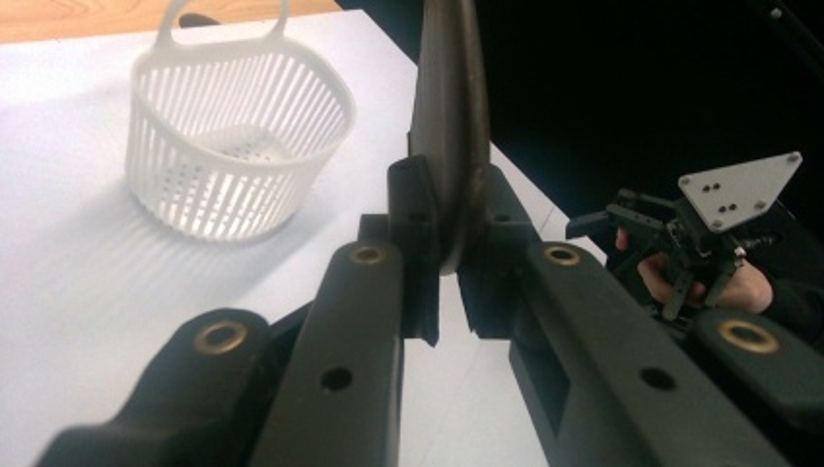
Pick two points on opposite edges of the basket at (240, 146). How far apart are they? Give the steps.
Actual size ≈ 12.9 cm
Opposite edges: (131, 120), (354, 120)
Apparent size = 354 - 131 = 223 px
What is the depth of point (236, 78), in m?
0.29
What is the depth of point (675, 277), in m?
0.35
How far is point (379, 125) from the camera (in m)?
0.47
